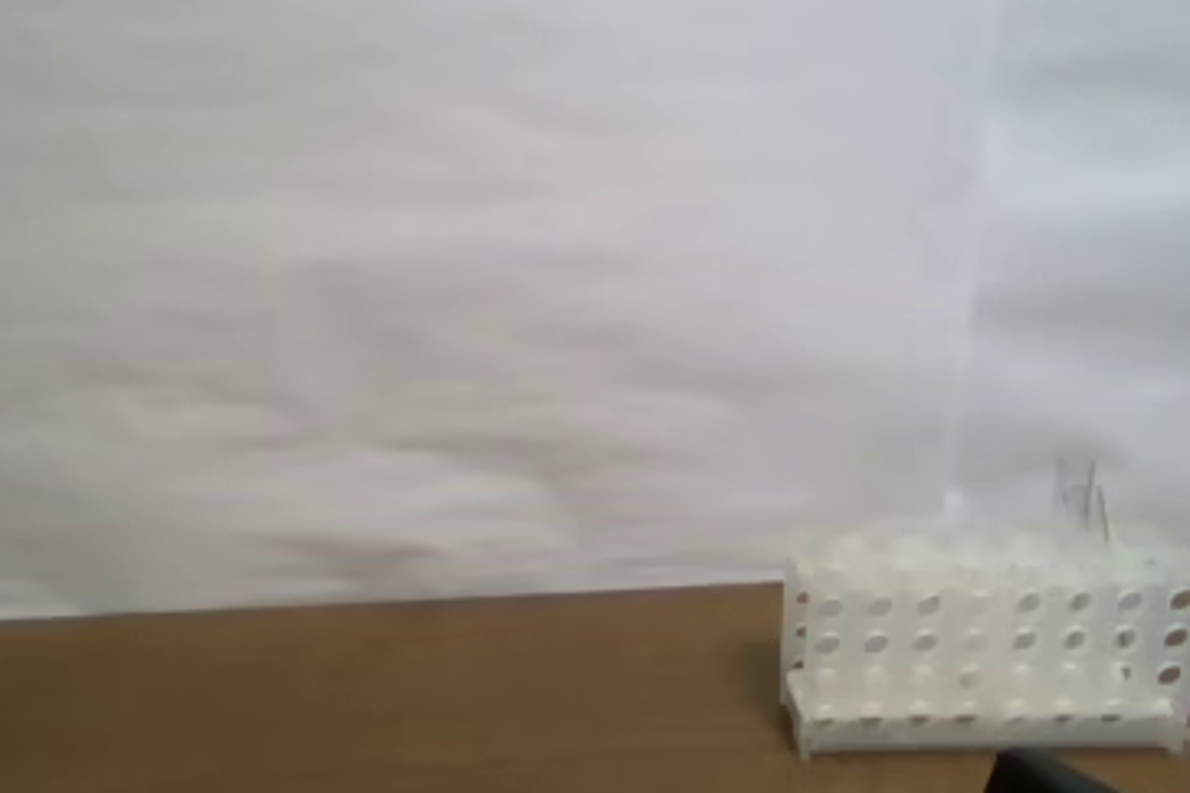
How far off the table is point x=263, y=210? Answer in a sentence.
Relative to the table, the height of point x=263, y=210 is 25.3 cm.

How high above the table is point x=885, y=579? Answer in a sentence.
Measured up from the table, point x=885, y=579 is at 8.9 cm.

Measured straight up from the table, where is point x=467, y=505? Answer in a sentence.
Point x=467, y=505 is 6.1 cm above the table.

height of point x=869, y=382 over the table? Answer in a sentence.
Point x=869, y=382 is 12.9 cm above the table.

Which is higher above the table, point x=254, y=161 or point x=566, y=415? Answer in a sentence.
Of point x=254, y=161 and point x=566, y=415, point x=254, y=161 is higher.

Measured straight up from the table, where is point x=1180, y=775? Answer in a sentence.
Relative to the table, the height of point x=1180, y=775 is 0.0 cm.

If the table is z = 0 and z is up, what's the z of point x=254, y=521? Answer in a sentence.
Relative to the table, the height of point x=254, y=521 is 5.6 cm.

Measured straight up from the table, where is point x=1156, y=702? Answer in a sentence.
Point x=1156, y=702 is 2.6 cm above the table.

